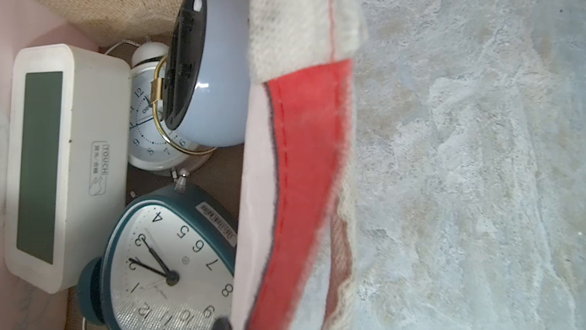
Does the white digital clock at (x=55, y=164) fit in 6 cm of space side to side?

No

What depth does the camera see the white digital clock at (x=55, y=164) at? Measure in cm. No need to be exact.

Around 23 cm

